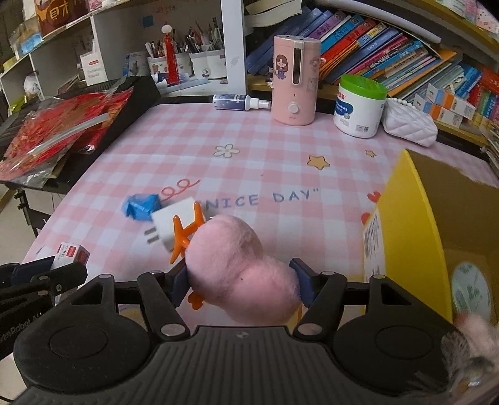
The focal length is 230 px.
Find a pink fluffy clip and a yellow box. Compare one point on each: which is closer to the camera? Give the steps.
Pink fluffy clip: at (240, 268), depth ~ 11.4 cm
Yellow box: at (405, 218), depth ~ 14.1 cm
Compare the depths: 11.4 < 14.1
Closer: pink fluffy clip
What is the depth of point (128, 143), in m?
0.400
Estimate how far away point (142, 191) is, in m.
0.306
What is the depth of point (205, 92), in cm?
55.0
